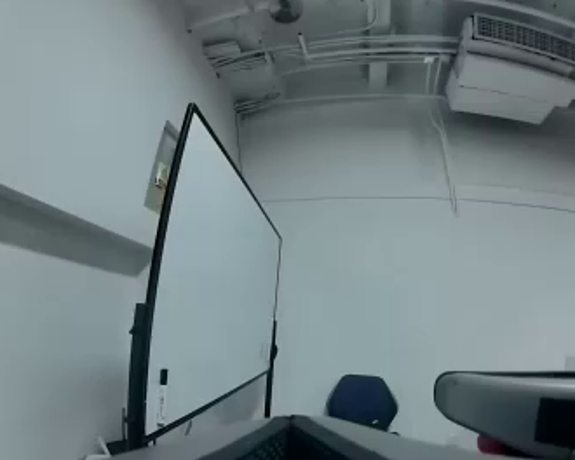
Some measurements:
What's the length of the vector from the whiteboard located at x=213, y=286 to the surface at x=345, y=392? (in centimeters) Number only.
117
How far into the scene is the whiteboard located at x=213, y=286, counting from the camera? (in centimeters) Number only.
83
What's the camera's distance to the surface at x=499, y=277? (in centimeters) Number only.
160
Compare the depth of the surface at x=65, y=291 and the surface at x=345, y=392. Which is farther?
surface at x=345, y=392
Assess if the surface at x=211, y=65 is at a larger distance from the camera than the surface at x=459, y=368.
Yes
